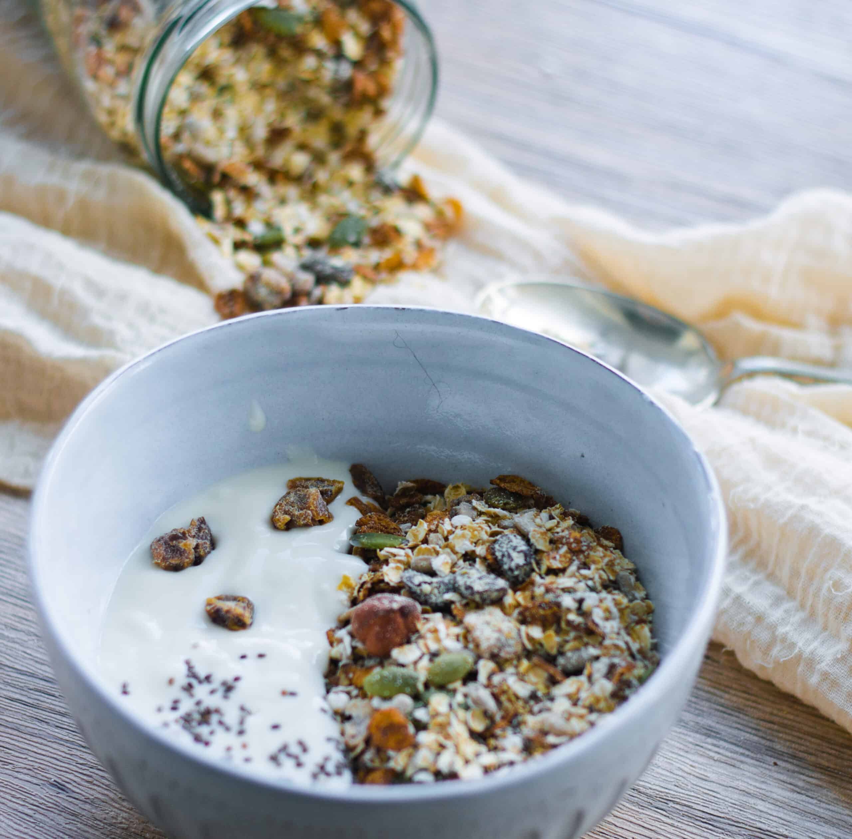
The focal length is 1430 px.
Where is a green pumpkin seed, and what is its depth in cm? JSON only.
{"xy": [392, 682], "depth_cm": 30.5}
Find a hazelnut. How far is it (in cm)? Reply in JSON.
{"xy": [384, 622], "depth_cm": 31.3}
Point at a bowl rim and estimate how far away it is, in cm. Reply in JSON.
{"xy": [436, 789], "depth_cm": 25.4}
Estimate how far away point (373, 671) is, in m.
0.309
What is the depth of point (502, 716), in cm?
30.2
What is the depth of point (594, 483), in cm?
35.0
